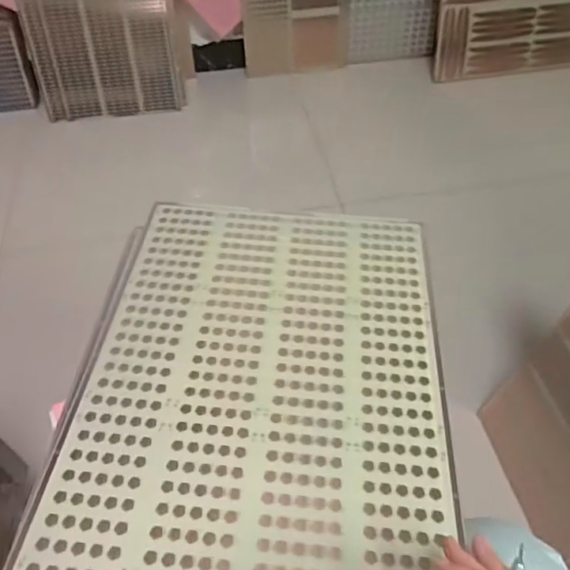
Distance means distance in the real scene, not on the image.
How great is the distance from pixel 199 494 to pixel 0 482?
364 millimetres

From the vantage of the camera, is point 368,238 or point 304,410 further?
point 368,238

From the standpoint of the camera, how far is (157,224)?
0.648 metres

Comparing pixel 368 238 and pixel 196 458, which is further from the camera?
pixel 368 238

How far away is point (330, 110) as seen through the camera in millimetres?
1706

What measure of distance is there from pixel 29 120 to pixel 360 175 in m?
0.990

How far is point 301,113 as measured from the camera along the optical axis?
171.6 cm

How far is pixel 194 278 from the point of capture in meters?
0.593

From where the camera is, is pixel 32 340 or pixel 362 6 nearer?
pixel 32 340

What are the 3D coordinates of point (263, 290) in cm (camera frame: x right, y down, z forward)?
(-2.3, 0.6, 58.1)

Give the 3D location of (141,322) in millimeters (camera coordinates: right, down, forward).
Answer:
(-142, 38, 546)

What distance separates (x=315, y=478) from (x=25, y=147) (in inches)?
57.21

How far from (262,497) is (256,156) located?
1.469 metres

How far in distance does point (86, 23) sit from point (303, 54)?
605 millimetres

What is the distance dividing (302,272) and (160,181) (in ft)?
4.015

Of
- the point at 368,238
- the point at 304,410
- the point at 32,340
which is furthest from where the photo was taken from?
the point at 32,340

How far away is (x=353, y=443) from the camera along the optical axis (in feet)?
1.553

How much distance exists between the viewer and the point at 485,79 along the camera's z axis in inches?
63.63

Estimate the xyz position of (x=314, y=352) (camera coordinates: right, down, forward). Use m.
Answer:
(0.028, 0.065, 0.539)

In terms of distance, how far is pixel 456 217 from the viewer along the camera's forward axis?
54.80 inches

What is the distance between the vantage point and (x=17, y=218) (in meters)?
1.311

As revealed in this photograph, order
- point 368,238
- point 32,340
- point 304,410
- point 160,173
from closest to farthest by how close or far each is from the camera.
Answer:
point 304,410 → point 368,238 → point 32,340 → point 160,173

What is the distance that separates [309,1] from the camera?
1.532 meters
